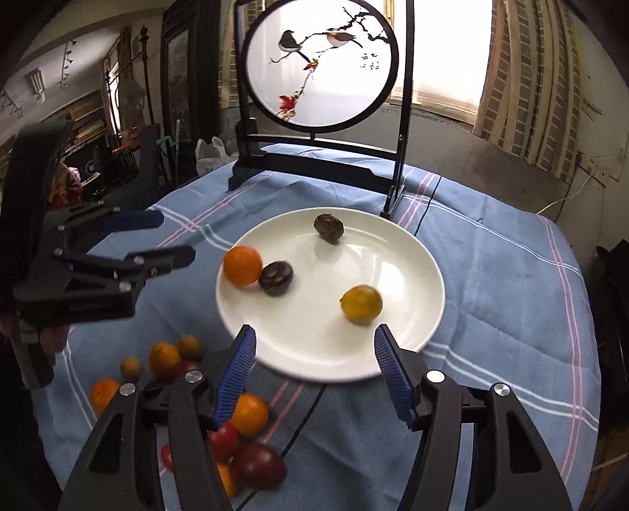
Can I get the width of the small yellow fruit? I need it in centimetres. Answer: 3.8 cm
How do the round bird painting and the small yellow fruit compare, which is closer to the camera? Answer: the small yellow fruit
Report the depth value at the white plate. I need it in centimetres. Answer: 22.1 cm
